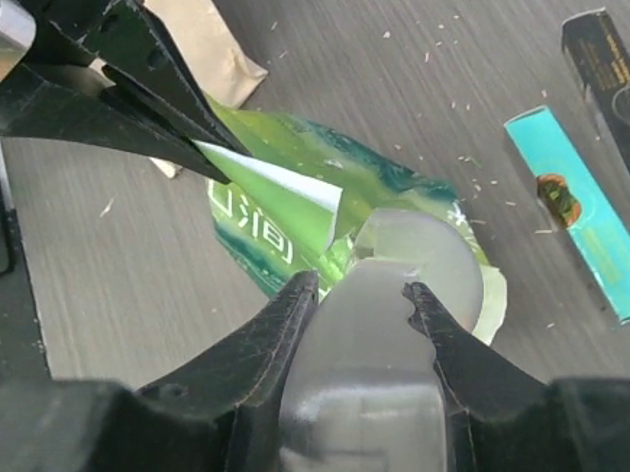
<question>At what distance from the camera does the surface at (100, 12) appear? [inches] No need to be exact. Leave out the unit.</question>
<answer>7</answer>
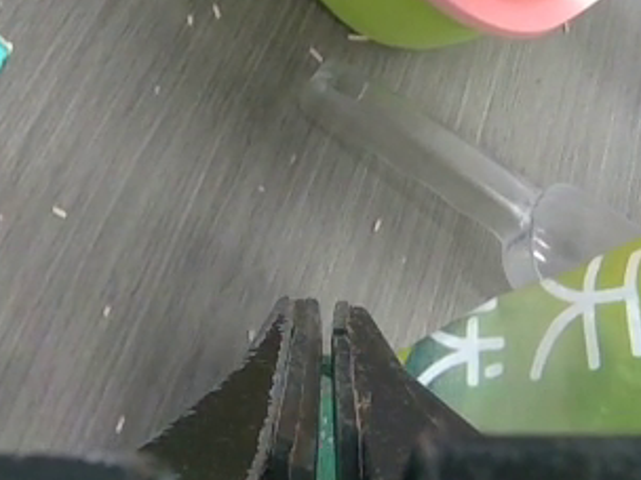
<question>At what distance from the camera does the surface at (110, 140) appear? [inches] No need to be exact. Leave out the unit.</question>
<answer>12</answer>
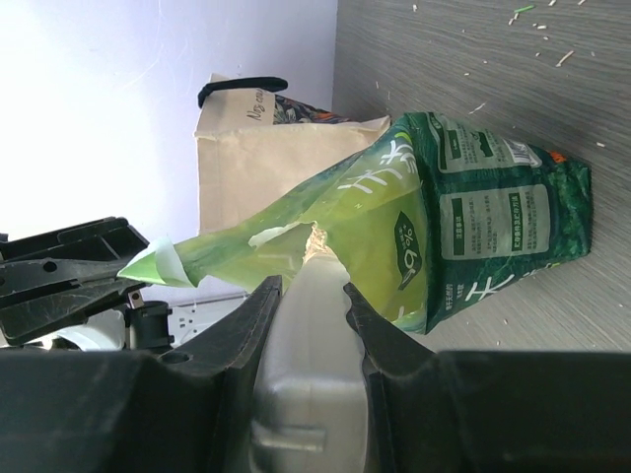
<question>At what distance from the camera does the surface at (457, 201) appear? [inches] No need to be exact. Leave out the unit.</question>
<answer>10</answer>
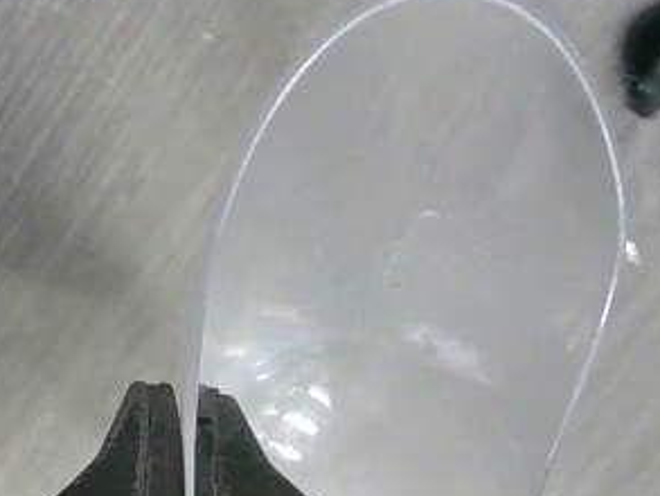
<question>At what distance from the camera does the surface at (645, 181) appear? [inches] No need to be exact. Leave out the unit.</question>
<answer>8</answer>
